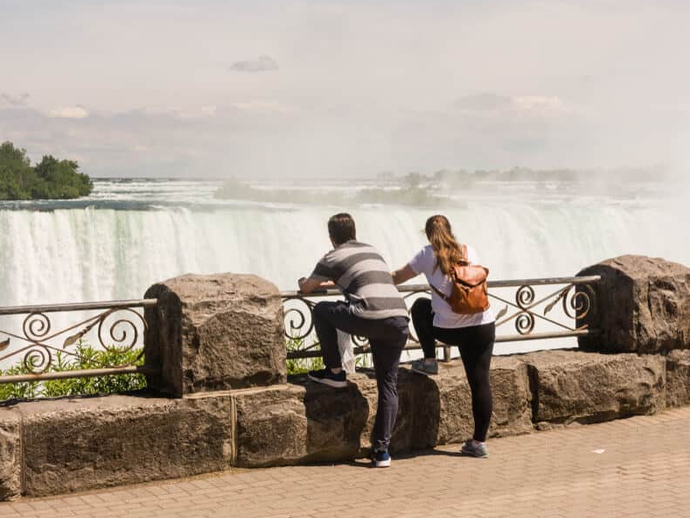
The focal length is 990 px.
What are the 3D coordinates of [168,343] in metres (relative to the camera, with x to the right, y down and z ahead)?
(-1.15, 0.55, 6.43)

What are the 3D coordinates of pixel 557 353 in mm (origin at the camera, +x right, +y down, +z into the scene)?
(1705, 762, 8032)

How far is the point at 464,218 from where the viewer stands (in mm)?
30124

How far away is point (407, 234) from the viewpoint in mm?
26948

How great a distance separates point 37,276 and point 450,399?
1793 cm

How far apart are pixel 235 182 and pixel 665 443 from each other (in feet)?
175

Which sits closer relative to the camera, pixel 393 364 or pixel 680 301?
pixel 393 364

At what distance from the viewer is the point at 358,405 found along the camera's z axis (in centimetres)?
678

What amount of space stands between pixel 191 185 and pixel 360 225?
128 ft

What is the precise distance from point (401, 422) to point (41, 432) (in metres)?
2.49

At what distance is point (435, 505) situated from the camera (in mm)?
5817

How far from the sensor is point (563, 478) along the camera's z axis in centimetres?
646

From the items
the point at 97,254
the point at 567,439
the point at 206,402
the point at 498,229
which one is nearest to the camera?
the point at 206,402

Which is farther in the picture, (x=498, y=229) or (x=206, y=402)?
(x=498, y=229)

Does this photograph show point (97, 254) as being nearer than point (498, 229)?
Yes

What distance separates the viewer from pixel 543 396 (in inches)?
301

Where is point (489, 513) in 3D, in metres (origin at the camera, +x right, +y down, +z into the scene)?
(0.82, 1.44, 5.68)

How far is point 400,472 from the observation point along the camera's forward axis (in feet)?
21.4

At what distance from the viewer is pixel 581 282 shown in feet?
26.5

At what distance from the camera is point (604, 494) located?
609cm

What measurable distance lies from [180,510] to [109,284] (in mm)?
18716

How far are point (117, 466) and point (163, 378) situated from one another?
703 mm

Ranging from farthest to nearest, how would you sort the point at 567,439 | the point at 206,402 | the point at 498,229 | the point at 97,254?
the point at 498,229 > the point at 97,254 > the point at 567,439 > the point at 206,402
